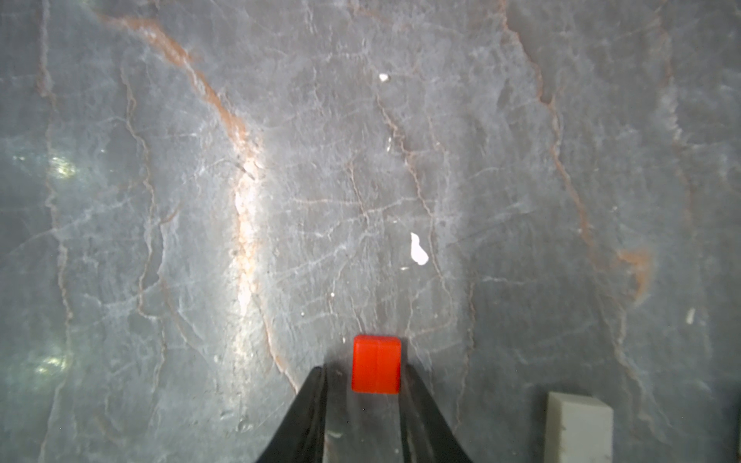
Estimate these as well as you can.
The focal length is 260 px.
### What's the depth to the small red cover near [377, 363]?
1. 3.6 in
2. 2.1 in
1

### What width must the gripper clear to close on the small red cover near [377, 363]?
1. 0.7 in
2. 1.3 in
1

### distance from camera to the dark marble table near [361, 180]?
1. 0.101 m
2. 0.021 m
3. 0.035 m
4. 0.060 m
1

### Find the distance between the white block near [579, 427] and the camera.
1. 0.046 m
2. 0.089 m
2

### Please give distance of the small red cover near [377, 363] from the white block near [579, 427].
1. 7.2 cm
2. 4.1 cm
1

